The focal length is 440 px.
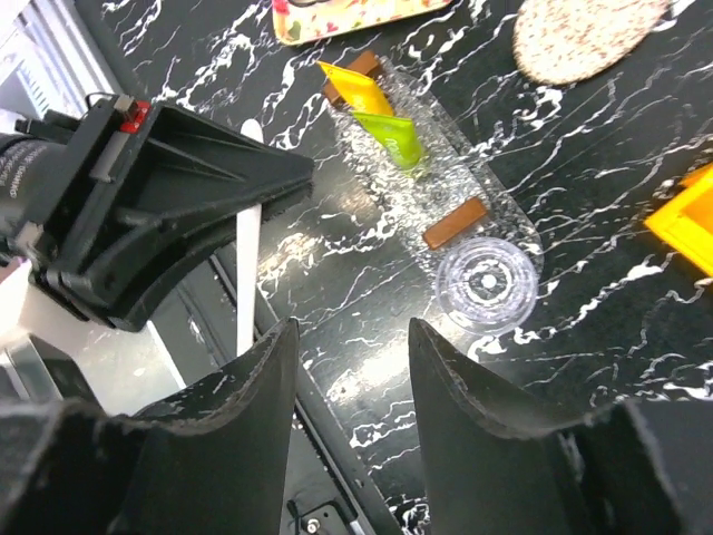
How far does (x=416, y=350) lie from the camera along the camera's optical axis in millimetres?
131

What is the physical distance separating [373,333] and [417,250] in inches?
4.18

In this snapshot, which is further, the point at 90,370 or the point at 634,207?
the point at 90,370

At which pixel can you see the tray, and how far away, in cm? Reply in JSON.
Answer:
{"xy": [446, 178], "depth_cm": 45.7}

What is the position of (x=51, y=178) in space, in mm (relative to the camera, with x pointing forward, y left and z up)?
(179, 128, 39)

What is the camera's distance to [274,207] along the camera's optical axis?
233 mm

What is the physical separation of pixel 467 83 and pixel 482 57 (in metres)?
0.029

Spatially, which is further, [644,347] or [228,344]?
[228,344]

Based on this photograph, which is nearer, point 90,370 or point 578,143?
point 578,143

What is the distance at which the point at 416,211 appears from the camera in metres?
0.468

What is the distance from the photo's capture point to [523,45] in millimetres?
431

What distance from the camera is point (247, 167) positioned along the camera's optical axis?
0.219m

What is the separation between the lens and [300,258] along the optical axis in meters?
0.520

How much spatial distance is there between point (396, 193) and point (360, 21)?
198mm

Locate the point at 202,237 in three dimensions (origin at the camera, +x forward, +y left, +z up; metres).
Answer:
(0.222, 0.081, 0.017)

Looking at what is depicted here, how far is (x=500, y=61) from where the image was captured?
17.52 inches

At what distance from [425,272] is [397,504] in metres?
0.265

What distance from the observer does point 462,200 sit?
45.1 cm
